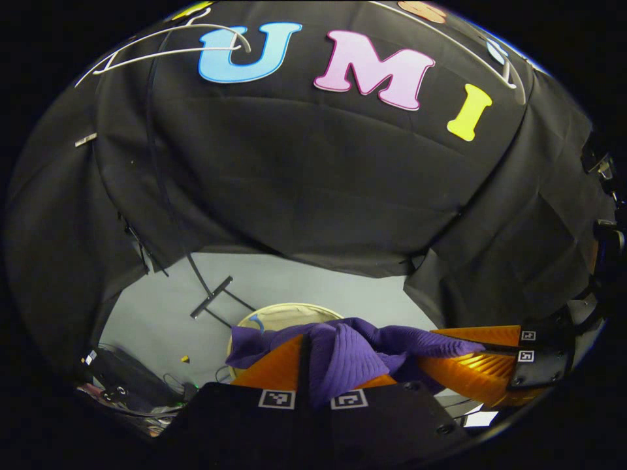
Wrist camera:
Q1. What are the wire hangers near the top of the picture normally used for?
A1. Hanging up clothes

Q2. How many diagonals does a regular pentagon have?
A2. A regular pentagon has five diagonals.

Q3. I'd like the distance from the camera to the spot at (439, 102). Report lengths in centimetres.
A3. 42

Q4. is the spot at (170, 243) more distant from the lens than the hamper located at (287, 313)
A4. Yep

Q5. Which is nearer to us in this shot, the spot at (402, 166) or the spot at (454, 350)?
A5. spot at (454, 350)

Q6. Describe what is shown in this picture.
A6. Orange-fingered grippers hold a purple ribbed cloth above a round, pale-rimmed container, in a space lined with black fabric that has the letters U, M and I on it.

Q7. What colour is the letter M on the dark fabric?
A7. The letter M is pink.

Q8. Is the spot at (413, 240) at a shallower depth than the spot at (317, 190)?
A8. Nope

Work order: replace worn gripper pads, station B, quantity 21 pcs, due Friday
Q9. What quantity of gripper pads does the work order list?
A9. 21 pcs

